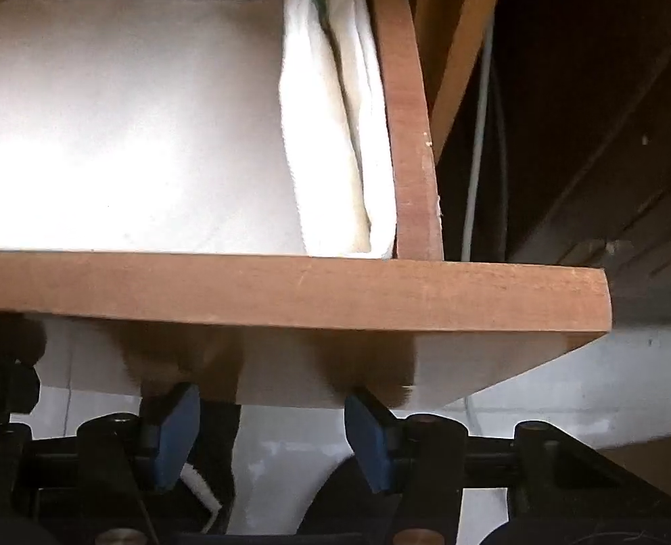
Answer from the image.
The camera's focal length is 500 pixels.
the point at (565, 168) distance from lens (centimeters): 25
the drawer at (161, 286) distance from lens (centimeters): 10
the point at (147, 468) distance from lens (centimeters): 8
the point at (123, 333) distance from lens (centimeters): 11
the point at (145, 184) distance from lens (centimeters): 23
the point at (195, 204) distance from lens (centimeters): 23
